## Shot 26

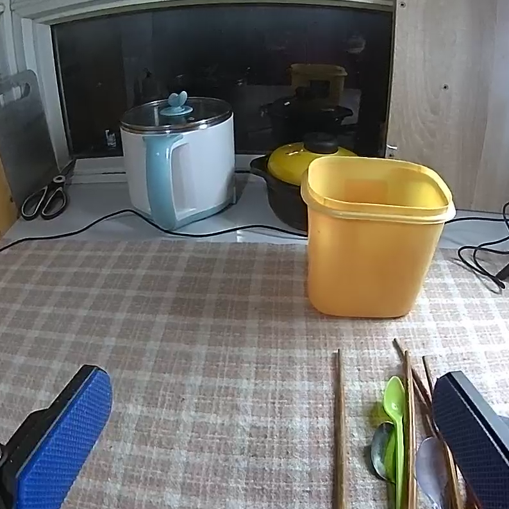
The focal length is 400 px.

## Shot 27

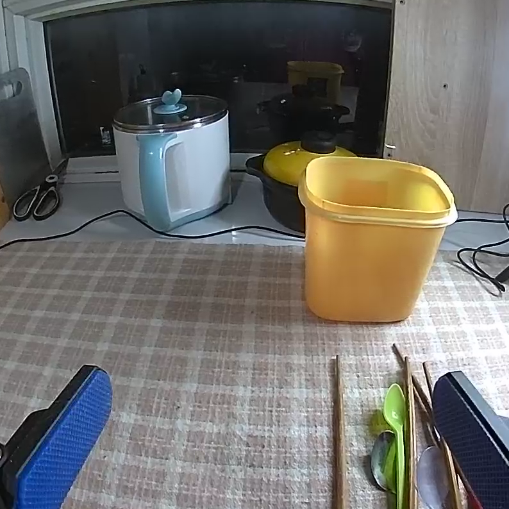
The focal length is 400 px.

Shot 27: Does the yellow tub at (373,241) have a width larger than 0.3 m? no
